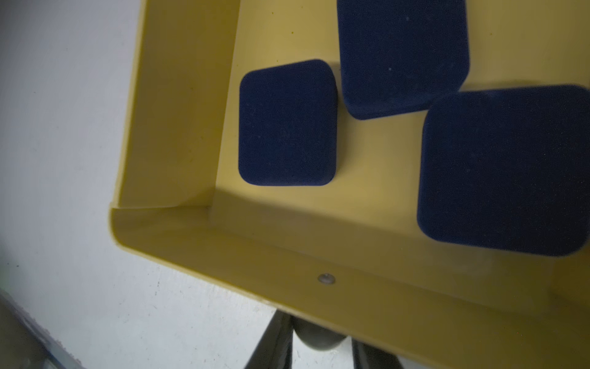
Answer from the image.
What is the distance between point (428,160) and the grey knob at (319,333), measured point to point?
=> I get 3 in.
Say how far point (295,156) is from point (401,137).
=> I'd say 2 in.
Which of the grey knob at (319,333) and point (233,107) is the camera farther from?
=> point (233,107)
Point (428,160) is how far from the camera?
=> It's roughly 4 in from the lens.
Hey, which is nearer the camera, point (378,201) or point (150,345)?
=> point (378,201)
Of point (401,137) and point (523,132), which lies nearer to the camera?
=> Pretty sure it's point (523,132).
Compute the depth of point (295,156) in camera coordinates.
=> I'd estimate 4 in.
